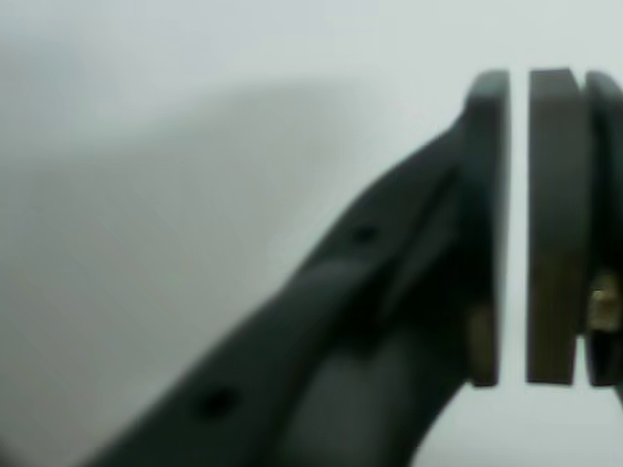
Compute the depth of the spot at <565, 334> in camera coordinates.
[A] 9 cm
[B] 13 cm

A

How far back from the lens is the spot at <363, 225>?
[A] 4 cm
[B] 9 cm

B

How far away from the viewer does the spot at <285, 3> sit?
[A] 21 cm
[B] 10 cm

A

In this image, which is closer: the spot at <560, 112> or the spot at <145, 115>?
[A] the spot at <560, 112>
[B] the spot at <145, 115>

A

